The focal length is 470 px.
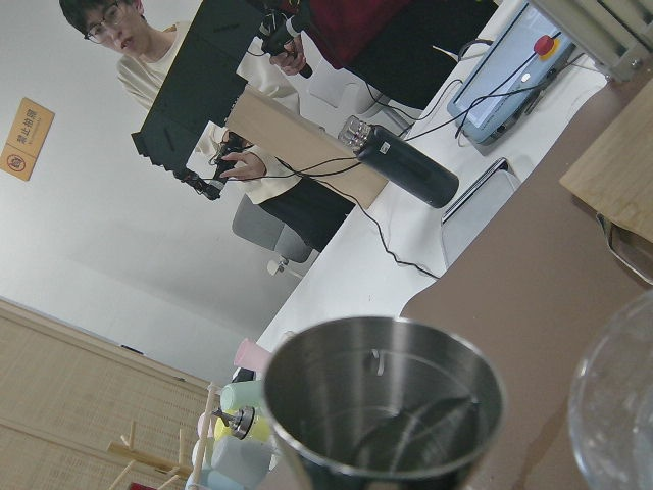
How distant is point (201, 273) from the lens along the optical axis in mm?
2629

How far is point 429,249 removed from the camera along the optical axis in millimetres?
824

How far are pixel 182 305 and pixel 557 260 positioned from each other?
8.267 feet

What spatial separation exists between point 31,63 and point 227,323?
1.609 metres

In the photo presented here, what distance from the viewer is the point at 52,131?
2.237 m

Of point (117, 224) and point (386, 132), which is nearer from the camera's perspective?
point (386, 132)

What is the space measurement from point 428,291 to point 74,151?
88.06 inches

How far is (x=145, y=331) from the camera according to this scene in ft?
8.946

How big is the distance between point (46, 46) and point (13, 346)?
1.316 meters

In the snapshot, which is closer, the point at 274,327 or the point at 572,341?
the point at 572,341

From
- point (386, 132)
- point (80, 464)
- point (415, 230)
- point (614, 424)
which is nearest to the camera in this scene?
point (614, 424)

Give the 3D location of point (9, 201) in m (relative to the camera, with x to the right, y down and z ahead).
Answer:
(-1.570, -0.228, 2.339)

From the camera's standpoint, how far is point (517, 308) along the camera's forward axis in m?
0.431

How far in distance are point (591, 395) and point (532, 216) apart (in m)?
0.381

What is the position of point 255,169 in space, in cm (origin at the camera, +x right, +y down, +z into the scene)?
(-21.9, -23.9, 145.8)

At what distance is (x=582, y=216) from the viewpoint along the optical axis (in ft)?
1.362

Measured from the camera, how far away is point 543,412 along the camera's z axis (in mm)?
358

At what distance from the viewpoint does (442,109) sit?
1052 mm

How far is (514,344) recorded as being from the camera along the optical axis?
0.414m

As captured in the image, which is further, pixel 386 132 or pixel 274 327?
pixel 274 327

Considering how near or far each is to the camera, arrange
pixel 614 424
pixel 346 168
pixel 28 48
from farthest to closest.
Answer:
pixel 28 48 > pixel 346 168 > pixel 614 424

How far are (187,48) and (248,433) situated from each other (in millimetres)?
742

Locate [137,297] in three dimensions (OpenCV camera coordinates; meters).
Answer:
(-1.055, 0.277, 2.638)
